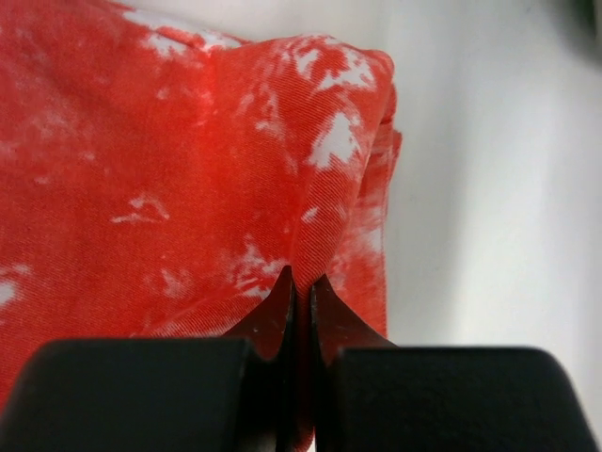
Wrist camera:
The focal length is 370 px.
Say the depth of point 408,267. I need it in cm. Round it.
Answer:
about 26cm
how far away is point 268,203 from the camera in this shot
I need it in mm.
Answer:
about 174mm
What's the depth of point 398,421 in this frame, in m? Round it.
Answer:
about 0.03m
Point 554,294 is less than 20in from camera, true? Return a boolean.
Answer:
true
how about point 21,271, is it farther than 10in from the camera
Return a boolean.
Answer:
false
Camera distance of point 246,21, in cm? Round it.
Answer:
about 20cm
